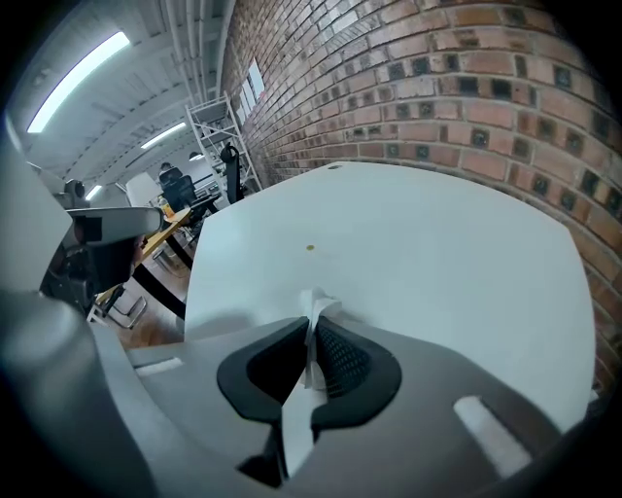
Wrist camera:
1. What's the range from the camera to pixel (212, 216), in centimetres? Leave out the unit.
43.2
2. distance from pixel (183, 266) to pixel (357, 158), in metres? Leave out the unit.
2.544
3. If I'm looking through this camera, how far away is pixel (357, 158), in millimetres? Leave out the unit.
531
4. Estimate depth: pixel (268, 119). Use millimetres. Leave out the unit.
920
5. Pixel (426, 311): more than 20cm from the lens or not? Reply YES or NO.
NO
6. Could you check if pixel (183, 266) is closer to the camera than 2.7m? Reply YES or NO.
YES
